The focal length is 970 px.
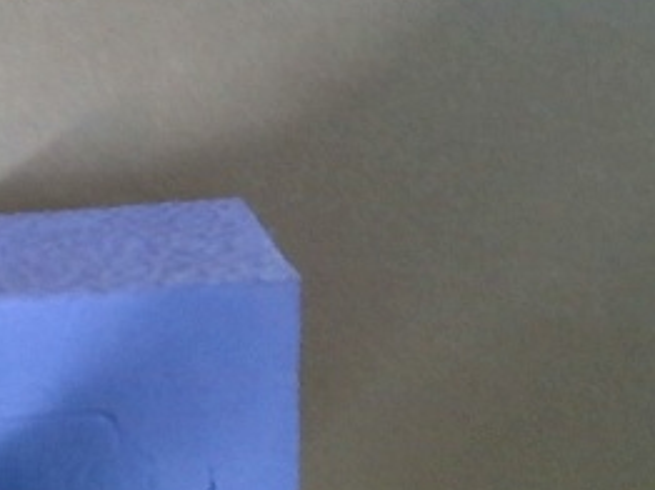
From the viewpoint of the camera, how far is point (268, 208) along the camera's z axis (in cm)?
18.4

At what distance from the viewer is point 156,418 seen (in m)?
0.121

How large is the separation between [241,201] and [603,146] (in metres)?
0.069

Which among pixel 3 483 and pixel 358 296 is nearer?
pixel 3 483

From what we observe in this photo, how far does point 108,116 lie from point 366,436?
8.1 cm

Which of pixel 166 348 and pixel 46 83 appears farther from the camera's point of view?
pixel 46 83

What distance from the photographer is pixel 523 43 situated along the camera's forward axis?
0.615 ft

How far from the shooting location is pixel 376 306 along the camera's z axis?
193 millimetres

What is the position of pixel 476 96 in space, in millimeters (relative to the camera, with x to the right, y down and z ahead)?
(27, -28, 188)

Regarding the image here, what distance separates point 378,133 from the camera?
0.609 feet

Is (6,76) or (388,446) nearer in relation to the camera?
(6,76)

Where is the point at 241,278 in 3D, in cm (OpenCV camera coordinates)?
(-1.1, 0.4, 12.0)

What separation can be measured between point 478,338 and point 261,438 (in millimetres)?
83

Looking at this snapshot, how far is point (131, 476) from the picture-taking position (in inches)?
4.79

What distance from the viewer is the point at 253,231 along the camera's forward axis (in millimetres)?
150

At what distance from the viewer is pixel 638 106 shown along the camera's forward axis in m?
0.195

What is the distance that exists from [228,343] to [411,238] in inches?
3.02

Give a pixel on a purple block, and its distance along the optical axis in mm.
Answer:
(76, 466), 120 mm
